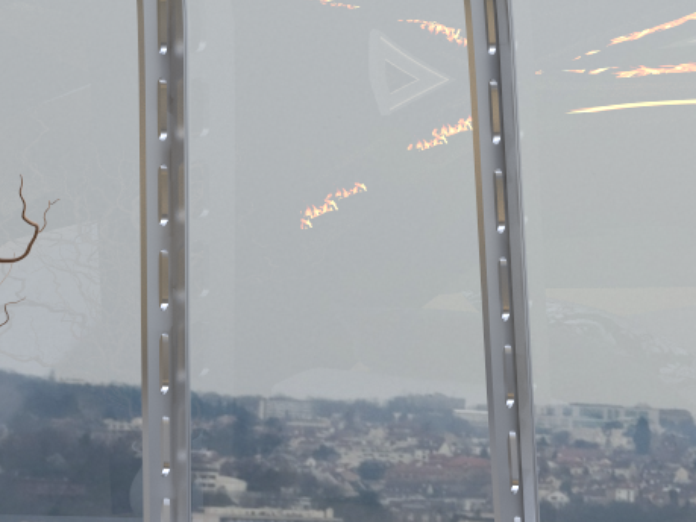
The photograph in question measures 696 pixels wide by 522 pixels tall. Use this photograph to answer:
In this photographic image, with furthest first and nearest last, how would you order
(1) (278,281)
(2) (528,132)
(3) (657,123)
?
(1) (278,281), (2) (528,132), (3) (657,123)

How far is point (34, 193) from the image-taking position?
4.96m

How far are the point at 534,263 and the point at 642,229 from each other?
1.46ft

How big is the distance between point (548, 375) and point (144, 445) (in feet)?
4.58

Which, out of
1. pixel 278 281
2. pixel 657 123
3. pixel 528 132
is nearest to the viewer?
pixel 657 123

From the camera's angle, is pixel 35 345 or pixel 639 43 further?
pixel 35 345

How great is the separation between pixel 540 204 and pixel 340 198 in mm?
709

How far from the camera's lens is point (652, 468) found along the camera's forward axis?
4318mm

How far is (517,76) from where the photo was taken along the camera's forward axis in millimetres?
4495

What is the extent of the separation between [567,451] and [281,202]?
132 cm

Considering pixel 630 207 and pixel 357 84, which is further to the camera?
pixel 357 84

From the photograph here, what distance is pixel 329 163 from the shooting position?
471 centimetres

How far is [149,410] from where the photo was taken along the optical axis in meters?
4.66

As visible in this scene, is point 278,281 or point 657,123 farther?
point 278,281

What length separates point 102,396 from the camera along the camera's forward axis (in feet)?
16.4

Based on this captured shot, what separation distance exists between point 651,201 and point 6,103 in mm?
2340

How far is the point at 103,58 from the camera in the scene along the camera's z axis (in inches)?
191

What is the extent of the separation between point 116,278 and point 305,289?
2.31ft

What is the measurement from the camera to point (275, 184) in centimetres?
476

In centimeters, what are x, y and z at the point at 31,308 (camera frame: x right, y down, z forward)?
(-115, 17, 501)

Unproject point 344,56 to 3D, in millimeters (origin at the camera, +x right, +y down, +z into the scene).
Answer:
(-9, -707, 4654)

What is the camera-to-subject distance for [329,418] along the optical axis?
15.8ft

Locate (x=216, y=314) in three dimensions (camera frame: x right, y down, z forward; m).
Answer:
(-0.47, 0.19, 4.86)
